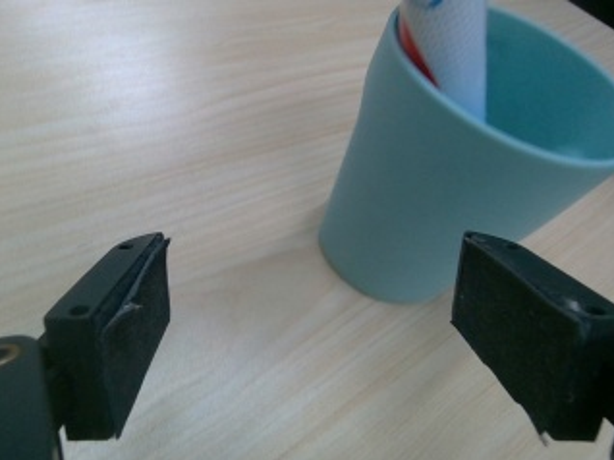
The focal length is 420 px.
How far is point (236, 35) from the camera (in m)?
0.296
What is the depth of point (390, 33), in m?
0.124
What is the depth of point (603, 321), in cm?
6.3
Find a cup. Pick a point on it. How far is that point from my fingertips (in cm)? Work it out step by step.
Where the fingertips would meet: at (306, 260), depth ≈ 11.4 cm
Cup: at (481, 163), depth ≈ 11.6 cm
Forward = object depth - fingertip depth = 11.6 - 11.4 = 0.2 cm
Right of the fingertips ≈ 4.9 cm
Down from the fingertips ≈ -2.7 cm
Total distance = sqrt(forward^2 + right^2 + down^2) = sqrt(0.2^2 + 4.9^2 + (-2.7)^2) = 5.6 cm
